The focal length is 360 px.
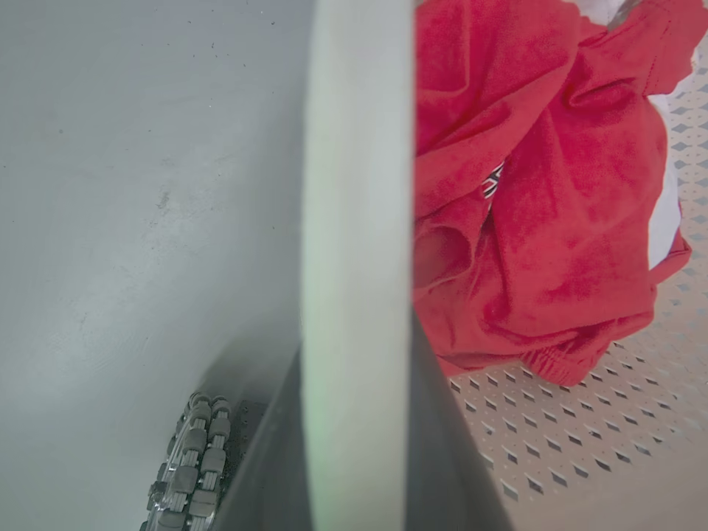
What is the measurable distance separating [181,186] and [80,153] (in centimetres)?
9.6

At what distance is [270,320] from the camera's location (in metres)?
0.443

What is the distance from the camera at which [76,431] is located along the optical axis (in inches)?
16.68

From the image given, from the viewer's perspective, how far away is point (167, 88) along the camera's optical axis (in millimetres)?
356

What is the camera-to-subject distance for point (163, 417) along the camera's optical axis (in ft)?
1.457

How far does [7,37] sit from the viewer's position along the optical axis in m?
0.322

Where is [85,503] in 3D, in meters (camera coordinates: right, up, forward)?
(-0.329, -0.293, 0.450)

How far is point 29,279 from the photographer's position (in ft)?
1.224

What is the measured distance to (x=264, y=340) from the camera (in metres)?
0.448

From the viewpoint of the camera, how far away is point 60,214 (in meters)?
0.365

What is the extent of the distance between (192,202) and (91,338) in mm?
185

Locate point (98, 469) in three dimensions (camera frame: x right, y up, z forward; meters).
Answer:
(-0.306, -0.245, 0.442)

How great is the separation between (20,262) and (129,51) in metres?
0.237

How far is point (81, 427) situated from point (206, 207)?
294 millimetres

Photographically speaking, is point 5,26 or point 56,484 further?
point 56,484

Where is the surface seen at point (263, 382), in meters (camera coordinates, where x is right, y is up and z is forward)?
(-0.112, -0.146, 0.462)

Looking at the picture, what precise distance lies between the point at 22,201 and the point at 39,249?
49 mm

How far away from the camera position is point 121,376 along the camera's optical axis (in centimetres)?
41.9

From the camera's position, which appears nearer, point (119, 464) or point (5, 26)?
point (5, 26)

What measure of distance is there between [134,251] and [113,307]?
0.219ft
